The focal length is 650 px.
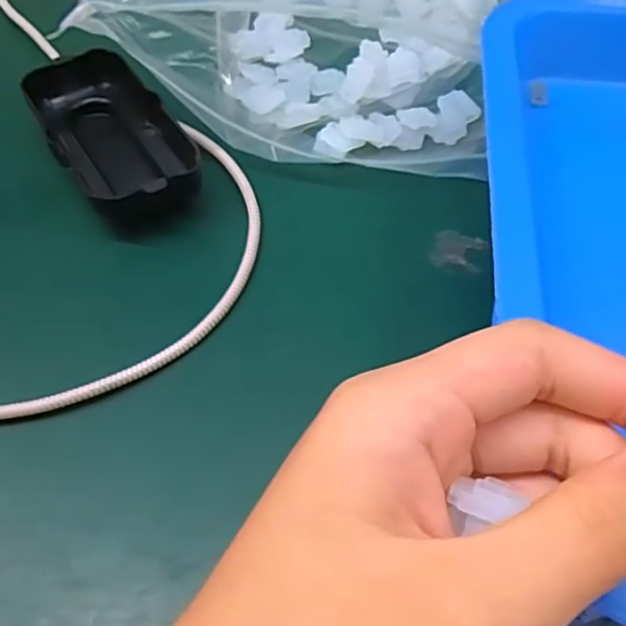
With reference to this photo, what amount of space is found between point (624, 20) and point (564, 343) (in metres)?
0.209

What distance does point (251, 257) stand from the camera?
0.911 feet

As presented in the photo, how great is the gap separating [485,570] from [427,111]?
0.865ft

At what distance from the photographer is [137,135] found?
315 mm

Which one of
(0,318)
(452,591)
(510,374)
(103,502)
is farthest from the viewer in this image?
(0,318)

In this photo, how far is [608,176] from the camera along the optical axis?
0.919 feet

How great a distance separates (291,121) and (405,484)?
0.239 m

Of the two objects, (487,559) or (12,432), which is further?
(12,432)

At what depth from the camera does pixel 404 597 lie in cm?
10.3

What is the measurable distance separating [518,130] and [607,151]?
7.3 centimetres

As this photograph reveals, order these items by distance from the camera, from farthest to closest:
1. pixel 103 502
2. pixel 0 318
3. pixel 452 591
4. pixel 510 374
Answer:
pixel 0 318
pixel 103 502
pixel 510 374
pixel 452 591

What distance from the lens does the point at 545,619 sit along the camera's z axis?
101mm

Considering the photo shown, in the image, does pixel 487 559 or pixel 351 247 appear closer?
pixel 487 559

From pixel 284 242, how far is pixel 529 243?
0.115m

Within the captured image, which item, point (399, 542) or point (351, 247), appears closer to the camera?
point (399, 542)

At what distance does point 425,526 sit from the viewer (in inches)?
4.59

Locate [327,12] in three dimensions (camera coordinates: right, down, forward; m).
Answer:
(0.009, -0.180, 0.385)

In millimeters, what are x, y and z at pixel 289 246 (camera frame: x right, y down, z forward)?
(-10, -29, 284)

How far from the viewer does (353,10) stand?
15.13 inches

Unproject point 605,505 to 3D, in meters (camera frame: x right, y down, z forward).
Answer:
(0.051, 0.033, 0.112)

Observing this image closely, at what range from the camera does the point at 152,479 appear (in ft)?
0.745

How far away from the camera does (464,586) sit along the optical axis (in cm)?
10.3
